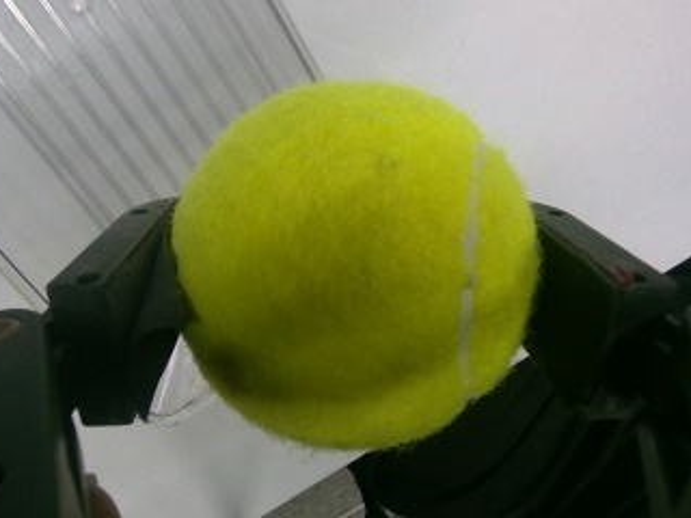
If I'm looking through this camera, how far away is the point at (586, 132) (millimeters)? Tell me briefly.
The point at (586, 132) sits 229 mm from the camera.
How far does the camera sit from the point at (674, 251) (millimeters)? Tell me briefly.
The camera sees the point at (674, 251) at a depth of 262 mm.
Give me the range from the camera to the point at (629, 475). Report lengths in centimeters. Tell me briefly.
In camera coordinates, the point at (629, 475) has a depth of 33.3 cm.
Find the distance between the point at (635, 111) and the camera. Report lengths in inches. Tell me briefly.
The range from the camera to the point at (635, 111) is 9.1 in.
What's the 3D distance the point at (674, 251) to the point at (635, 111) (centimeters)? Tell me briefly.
The real-world distance between the point at (674, 251) and the point at (635, 111) is approximately 8.3 cm.
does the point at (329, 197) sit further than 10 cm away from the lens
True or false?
false
